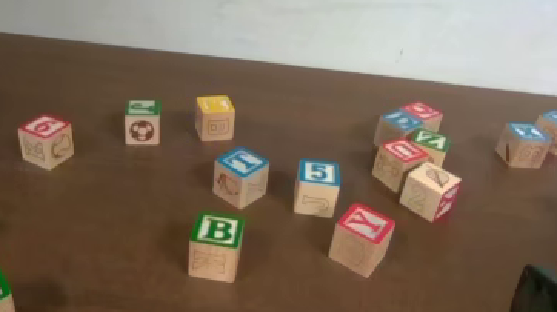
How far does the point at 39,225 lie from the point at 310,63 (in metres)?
0.39

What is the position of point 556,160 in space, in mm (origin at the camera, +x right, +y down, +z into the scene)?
(266, 4, 505)

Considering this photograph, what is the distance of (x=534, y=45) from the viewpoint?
0.60 metres

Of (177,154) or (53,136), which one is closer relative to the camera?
(53,136)

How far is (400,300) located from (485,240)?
0.10 metres

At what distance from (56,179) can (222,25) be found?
30.2 centimetres

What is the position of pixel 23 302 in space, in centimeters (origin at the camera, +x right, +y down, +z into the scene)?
(-15.1, 8.7, 28.7)

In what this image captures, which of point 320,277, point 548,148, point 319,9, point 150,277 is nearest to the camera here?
point 150,277

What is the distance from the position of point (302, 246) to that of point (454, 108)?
0.31 m

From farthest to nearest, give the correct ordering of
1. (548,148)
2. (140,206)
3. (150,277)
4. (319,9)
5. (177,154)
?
(319,9) → (548,148) → (177,154) → (140,206) → (150,277)

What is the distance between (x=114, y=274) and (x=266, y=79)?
32.8cm

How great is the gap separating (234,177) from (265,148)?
0.09 metres

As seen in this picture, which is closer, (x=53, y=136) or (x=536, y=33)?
(x=53, y=136)

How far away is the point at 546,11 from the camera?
58.2cm

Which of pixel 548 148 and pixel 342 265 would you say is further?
pixel 548 148

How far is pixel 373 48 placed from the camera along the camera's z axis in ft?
2.01

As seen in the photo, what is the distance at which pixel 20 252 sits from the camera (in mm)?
316

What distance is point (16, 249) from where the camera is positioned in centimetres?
31.8

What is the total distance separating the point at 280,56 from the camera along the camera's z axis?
0.62m

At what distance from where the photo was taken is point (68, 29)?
0.61 metres

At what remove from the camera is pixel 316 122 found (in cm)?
51.1

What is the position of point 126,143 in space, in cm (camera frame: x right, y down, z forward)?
(-13.5, -1.1, 43.3)

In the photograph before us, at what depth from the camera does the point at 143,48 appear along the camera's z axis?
61.7cm
